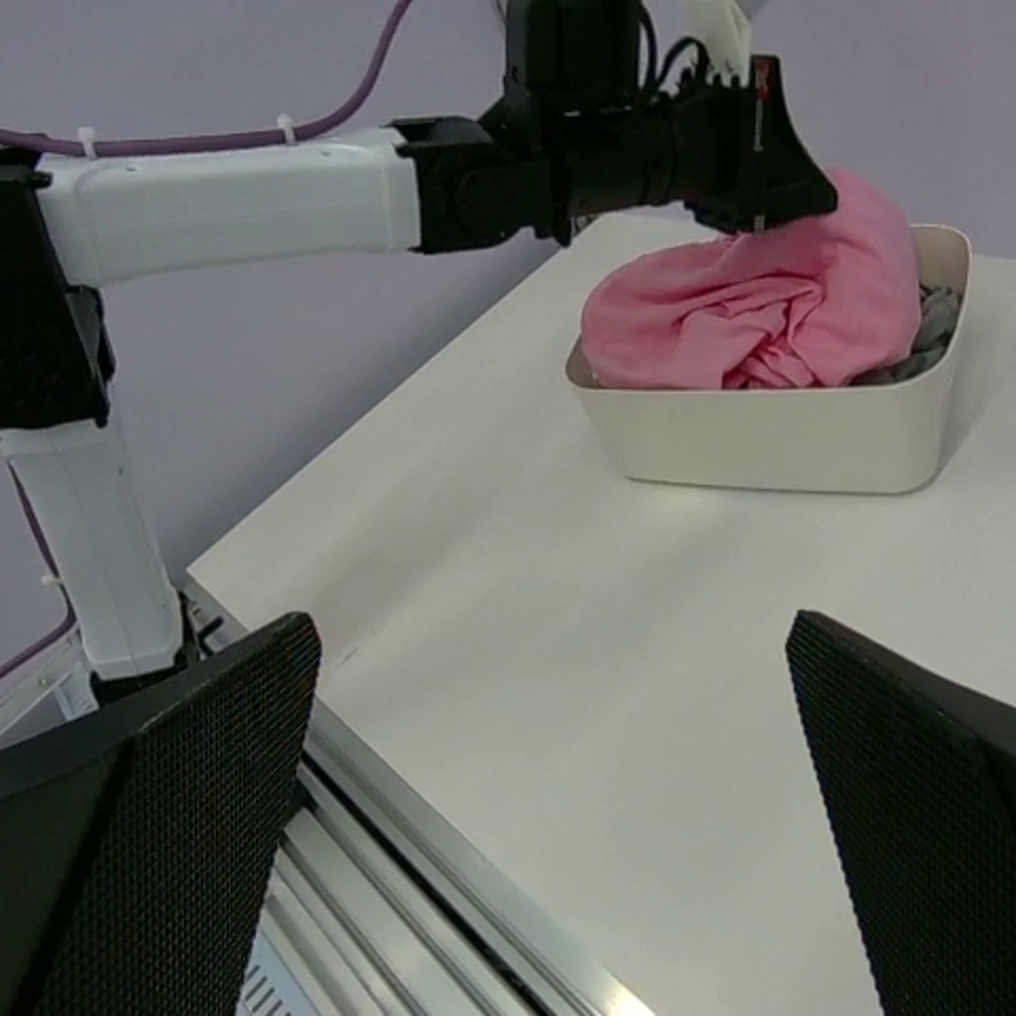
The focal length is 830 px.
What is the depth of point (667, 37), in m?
0.847
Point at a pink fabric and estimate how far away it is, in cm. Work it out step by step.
Position in the image: (805, 305)
Edge pixels: (605, 384), (912, 244)
Span in the image = sqrt((912 - 605)^2 + (384 - 244)^2) = 337 px
Actual span: about 24.3 cm
Depth = focal length * actual span / span in the image = 830 * 24.3 / 337 = 59.8 cm
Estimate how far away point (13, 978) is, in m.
0.069
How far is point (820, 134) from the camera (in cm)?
81.3
